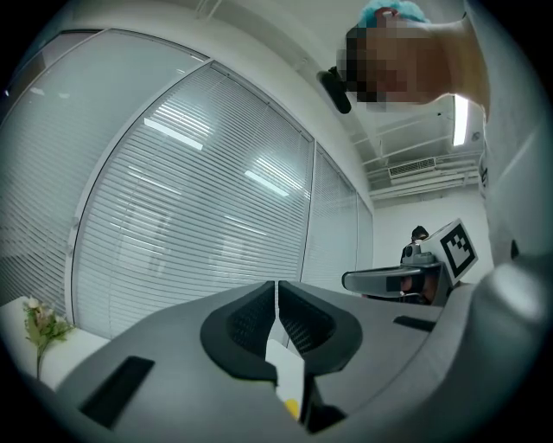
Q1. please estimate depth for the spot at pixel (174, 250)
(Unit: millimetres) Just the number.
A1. 389

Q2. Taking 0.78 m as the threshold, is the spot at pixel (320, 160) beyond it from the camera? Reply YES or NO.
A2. YES

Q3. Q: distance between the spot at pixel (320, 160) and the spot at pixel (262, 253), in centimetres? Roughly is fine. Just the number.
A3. 99

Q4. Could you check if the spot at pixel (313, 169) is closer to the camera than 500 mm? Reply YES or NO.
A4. NO

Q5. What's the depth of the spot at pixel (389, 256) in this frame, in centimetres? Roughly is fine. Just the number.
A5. 210

